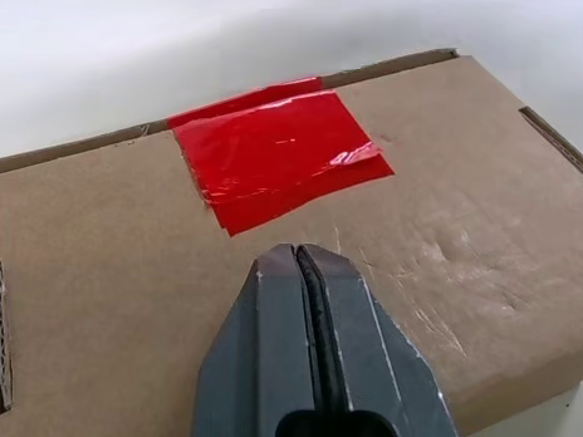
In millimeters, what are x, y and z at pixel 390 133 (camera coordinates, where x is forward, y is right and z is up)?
(134, 26, 23)

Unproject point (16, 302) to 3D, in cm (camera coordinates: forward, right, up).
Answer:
(9.9, -5.8, -1.8)

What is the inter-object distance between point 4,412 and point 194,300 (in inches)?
1.57

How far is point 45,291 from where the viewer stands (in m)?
0.10

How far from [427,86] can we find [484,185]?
3.9cm

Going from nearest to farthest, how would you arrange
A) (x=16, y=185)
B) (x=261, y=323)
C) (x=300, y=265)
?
(x=261, y=323), (x=300, y=265), (x=16, y=185)

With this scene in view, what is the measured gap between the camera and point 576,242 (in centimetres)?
11.3

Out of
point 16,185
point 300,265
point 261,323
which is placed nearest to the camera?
point 261,323

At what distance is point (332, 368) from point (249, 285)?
25mm

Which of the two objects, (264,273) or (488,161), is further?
(488,161)

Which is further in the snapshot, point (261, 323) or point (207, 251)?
point (207, 251)

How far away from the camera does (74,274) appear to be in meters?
0.10

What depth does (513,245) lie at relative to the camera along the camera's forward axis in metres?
0.11

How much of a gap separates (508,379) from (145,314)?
0.07 meters

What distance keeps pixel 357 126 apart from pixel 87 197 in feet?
0.24

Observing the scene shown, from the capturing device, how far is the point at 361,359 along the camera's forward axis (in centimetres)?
6.3

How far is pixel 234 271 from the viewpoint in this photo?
105 mm

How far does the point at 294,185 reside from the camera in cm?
12.1

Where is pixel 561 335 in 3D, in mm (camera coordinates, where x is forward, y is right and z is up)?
(99, 53, -23)

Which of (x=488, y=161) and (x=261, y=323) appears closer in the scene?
(x=261, y=323)

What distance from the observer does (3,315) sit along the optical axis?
96 mm

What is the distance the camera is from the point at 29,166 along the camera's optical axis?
0.405 feet

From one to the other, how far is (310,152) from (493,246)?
0.05m
